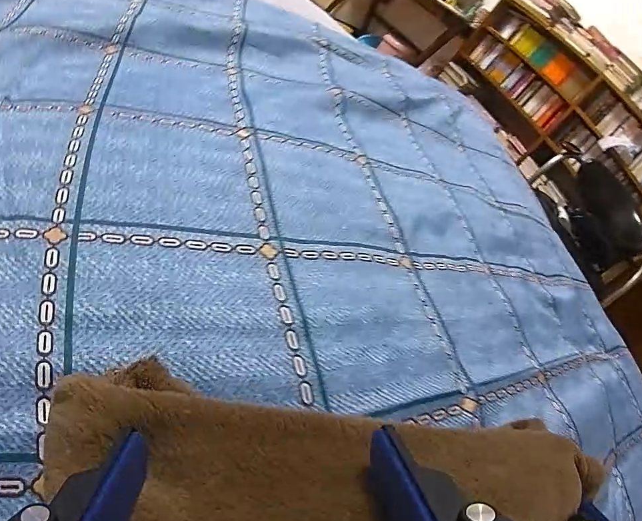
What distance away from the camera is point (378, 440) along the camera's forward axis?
110 mm

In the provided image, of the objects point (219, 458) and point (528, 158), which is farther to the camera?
point (528, 158)

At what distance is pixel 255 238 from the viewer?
265 mm

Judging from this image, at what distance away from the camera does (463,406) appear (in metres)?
0.27

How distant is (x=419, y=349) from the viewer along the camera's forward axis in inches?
11.05

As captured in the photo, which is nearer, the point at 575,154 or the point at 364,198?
the point at 364,198

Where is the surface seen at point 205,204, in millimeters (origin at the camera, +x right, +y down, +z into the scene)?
(-74, -38, 260)

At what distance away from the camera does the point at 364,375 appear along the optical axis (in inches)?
9.42

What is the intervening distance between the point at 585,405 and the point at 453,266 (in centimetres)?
21.5

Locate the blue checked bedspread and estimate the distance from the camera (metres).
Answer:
(132, 186), 0.235 metres

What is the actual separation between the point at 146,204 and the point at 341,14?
3.56 meters

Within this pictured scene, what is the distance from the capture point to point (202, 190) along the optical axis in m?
0.27

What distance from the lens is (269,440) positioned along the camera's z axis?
109 mm

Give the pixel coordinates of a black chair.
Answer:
(605,213)

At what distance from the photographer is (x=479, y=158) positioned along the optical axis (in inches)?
25.21

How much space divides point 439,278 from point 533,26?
2.54 meters

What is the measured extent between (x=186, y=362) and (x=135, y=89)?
0.821 ft

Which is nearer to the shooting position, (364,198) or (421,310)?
(421,310)

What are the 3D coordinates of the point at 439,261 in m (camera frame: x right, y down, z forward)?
(0.111, -0.002, 0.373)
